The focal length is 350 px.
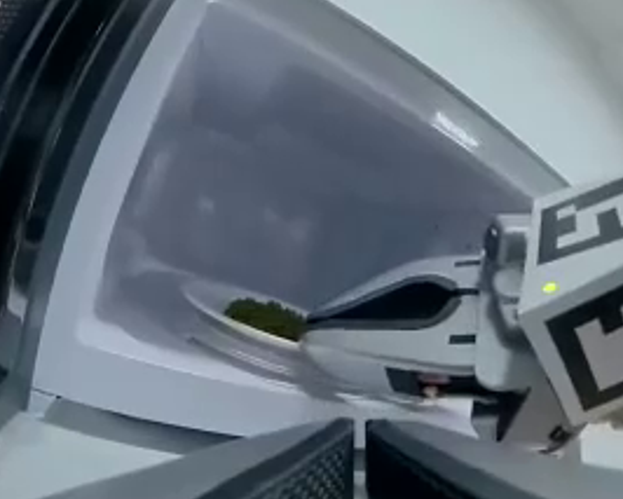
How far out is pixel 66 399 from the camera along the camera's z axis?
0.491 ft

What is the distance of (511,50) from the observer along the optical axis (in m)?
1.644

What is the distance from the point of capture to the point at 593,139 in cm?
198.0

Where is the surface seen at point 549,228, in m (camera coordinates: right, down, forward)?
(0.100, -0.009, 0.130)

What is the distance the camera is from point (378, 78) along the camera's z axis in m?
0.186

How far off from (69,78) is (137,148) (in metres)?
0.057

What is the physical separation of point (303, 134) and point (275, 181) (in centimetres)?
10.0

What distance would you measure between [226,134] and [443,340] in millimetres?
342

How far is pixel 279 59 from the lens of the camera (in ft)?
0.624

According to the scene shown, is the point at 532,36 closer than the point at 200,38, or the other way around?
the point at 200,38

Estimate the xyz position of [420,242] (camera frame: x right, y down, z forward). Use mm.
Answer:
(123, -8, 388)

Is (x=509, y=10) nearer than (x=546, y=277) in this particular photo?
No

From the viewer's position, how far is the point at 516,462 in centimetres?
6.5

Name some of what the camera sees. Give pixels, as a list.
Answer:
- plate (214,312)

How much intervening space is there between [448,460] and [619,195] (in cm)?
12.7

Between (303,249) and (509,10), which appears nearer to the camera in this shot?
(303,249)

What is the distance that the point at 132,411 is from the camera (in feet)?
0.522

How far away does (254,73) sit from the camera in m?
0.223
